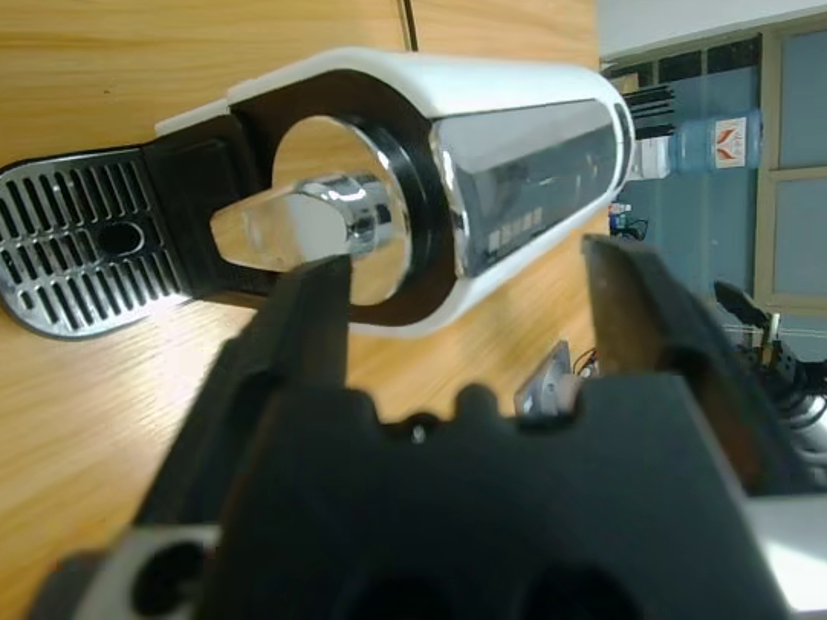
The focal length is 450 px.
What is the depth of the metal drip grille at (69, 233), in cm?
20.3
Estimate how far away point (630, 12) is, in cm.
200.8
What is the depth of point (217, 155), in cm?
18.8
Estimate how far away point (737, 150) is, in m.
2.368
